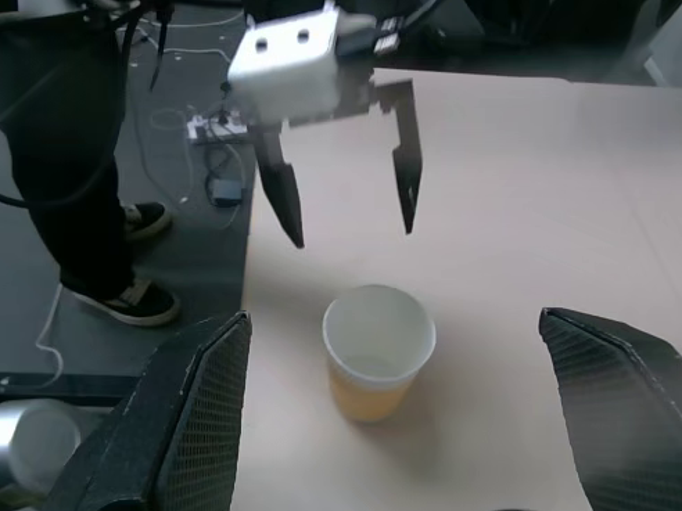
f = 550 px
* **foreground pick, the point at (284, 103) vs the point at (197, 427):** the point at (197, 427)
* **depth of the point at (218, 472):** 3 inches
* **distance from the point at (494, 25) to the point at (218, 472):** 45 inches
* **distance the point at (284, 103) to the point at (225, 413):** 7 inches
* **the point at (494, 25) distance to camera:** 42 inches
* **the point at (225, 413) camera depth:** 3 inches
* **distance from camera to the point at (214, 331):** 3 inches
